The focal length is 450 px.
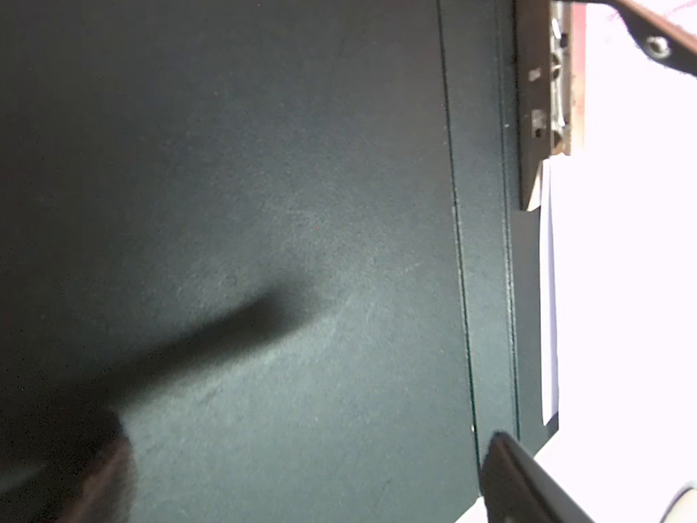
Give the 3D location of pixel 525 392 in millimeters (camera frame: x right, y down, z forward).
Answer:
(67, 46, 191)

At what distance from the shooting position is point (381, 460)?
0.485 feet

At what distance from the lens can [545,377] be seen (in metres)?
0.20

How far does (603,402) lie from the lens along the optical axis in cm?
24.2

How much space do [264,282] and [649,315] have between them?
0.22 meters

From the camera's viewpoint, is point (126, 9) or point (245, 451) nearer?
point (126, 9)

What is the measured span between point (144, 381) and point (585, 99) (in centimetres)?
16.3

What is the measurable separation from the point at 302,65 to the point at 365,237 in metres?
0.04

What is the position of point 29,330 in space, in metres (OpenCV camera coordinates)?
(-0.057, 0.012, 0.077)

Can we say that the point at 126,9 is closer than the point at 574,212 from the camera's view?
Yes

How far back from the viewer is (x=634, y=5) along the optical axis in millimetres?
122

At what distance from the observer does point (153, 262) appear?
0.09 m

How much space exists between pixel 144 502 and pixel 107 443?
2.1cm

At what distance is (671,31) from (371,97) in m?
0.08

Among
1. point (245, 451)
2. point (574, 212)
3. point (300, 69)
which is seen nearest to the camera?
point (300, 69)

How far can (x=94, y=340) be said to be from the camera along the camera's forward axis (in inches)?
3.31

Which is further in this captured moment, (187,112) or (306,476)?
(306,476)

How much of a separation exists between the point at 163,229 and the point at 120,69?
1.14 inches

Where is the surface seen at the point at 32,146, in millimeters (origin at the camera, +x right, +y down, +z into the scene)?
(-53, -18, 69)

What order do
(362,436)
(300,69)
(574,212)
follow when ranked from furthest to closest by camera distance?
(574,212) > (362,436) > (300,69)

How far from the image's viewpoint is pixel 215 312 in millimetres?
98

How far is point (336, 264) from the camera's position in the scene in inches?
4.54

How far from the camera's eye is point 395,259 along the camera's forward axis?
0.420ft
